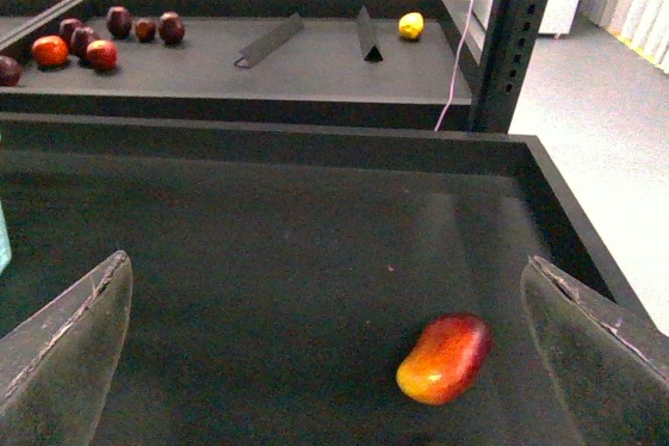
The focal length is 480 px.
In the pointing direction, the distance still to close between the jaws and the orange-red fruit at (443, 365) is 0.222 metres.
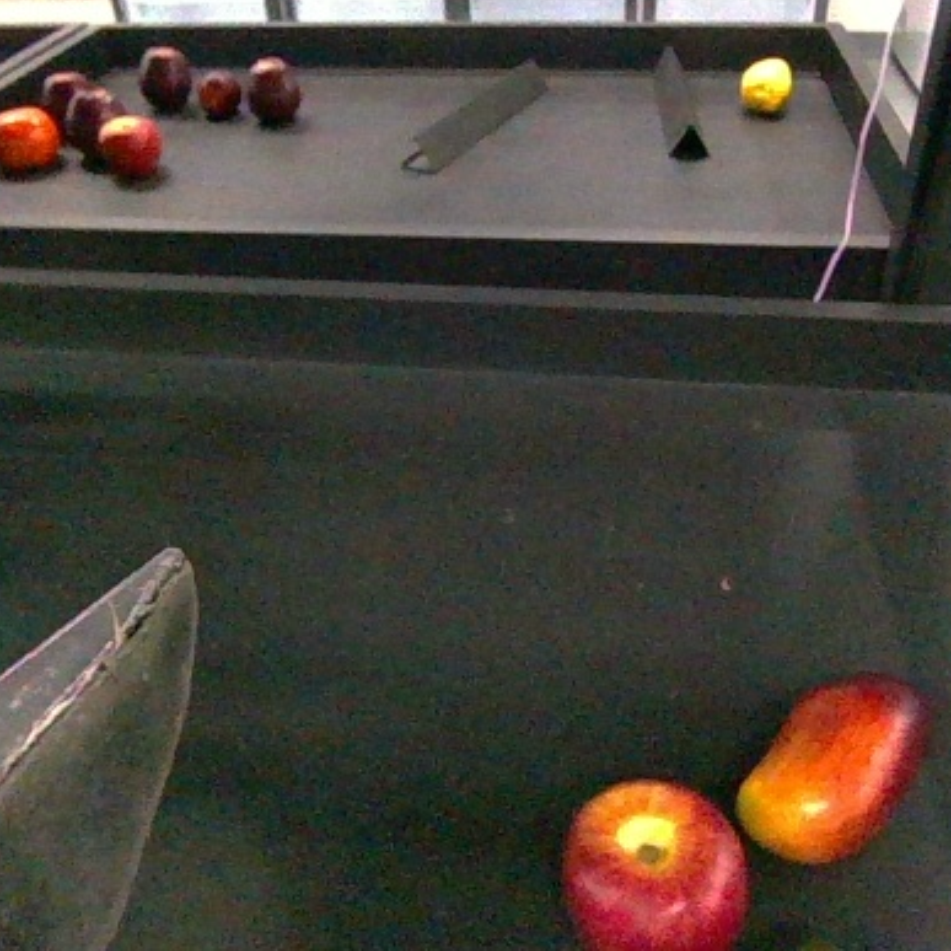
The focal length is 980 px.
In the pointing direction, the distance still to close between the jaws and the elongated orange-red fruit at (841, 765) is 0.232 metres.
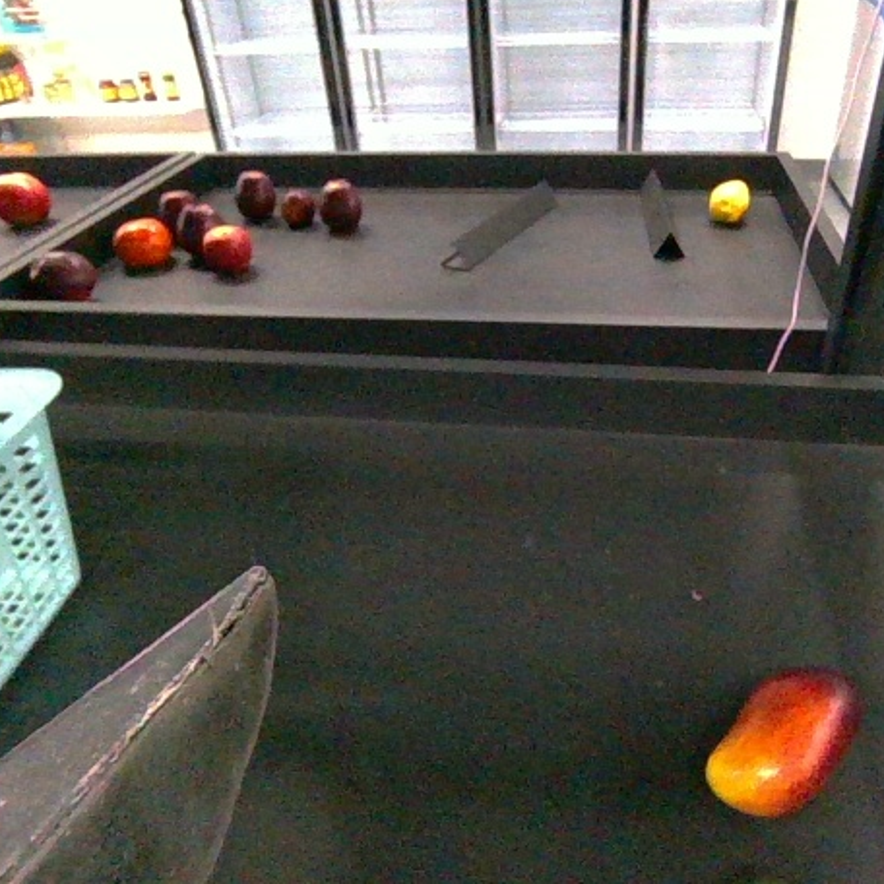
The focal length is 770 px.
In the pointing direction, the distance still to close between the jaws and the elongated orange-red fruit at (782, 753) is 0.222 metres.
